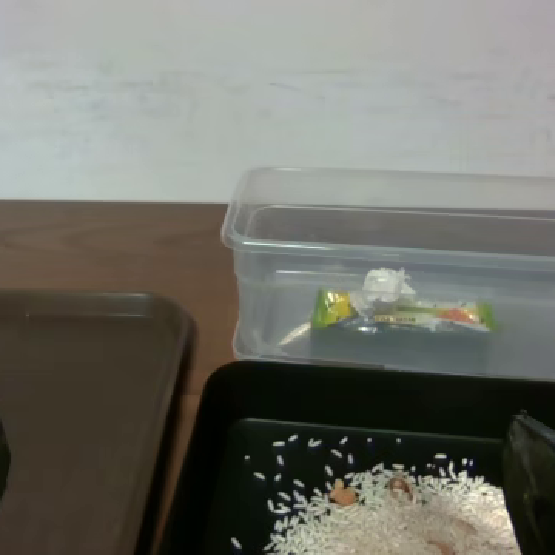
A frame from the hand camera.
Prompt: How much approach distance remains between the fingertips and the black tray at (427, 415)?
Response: 168 mm

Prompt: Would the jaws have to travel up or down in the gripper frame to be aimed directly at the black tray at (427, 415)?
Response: down

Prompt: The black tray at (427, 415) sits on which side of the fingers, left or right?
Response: right

